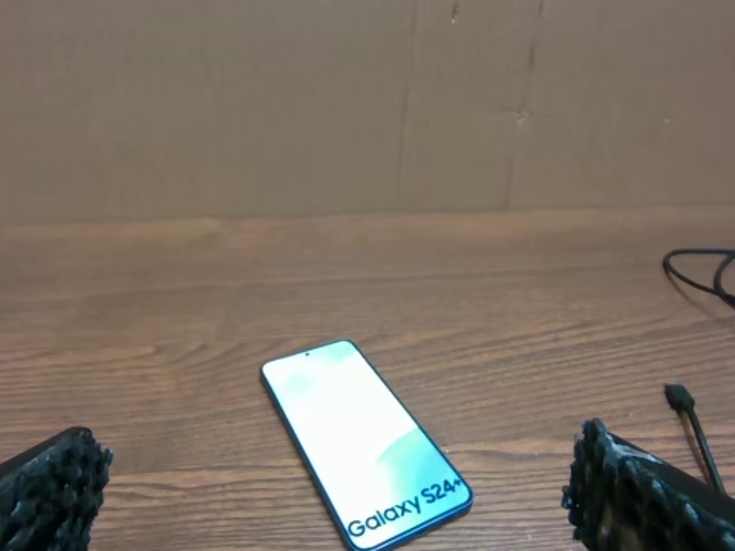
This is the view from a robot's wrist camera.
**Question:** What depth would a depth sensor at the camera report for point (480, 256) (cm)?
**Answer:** Approx. 54.1 centimeters

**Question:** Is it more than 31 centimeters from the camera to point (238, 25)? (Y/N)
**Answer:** Y

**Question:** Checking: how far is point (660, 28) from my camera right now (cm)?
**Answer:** Approx. 59.0 centimeters

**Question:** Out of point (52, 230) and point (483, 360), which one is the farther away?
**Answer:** Point (52, 230)

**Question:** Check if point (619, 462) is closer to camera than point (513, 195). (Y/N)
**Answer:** Y

